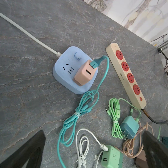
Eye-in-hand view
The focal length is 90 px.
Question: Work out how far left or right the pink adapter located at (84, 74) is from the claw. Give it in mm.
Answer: left: 19mm

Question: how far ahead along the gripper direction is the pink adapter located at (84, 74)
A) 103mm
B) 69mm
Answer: A) 103mm

